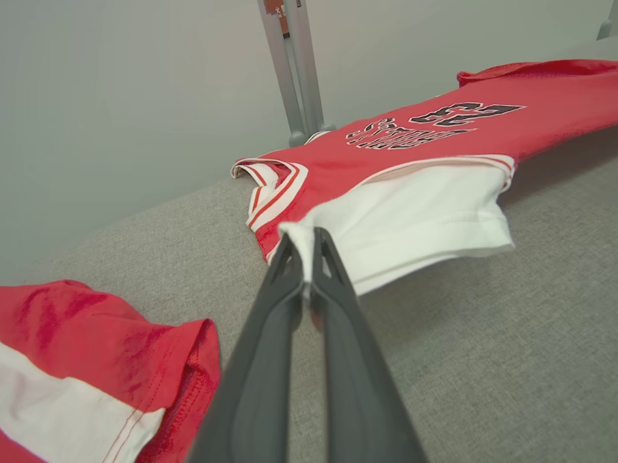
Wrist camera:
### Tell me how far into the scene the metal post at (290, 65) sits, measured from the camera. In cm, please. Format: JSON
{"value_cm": 60.6}

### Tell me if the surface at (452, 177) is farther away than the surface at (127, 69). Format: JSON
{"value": false}

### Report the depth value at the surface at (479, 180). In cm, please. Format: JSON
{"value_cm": 16.2}

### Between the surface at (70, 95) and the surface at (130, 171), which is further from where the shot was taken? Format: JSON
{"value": "surface at (130, 171)"}

